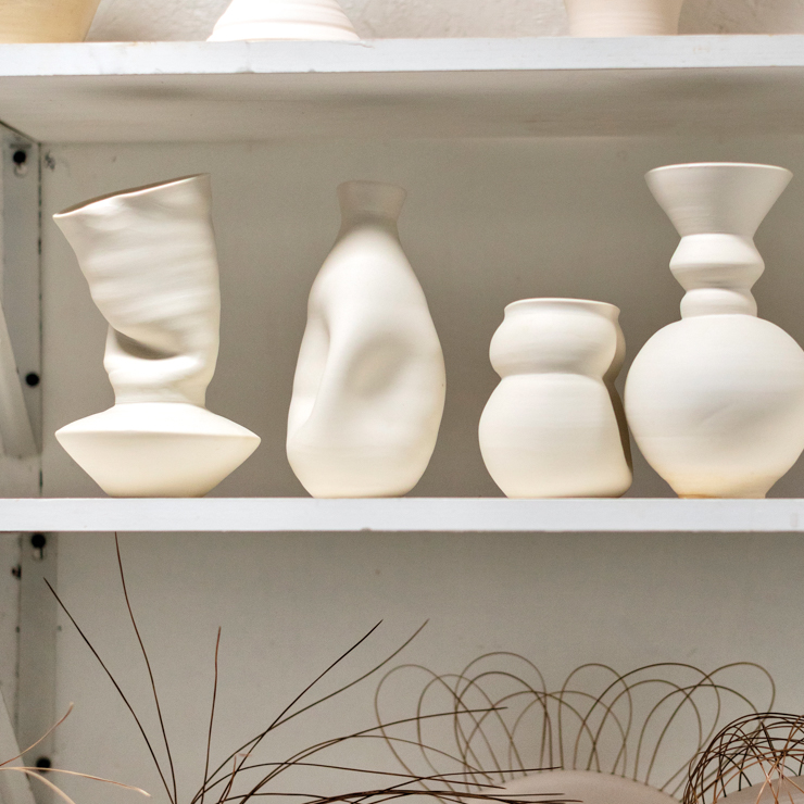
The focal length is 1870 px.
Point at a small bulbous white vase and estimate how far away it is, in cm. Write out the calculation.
Position in the image: (720, 344)
Edge pixels: (717, 162), (724, 494)
Apparent span = √((724 - 717)² + (494 - 162)²) = 332 px
Real span ≈ 20.9 cm
Depth = focal length · real span / apparent span = 1870 · 20.9 / 332 = 117.7 cm
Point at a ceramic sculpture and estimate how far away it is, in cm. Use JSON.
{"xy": [570, 768], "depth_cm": 135.1}
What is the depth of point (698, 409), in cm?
116.2
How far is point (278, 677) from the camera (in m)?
1.371
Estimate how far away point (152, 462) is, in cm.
118.4
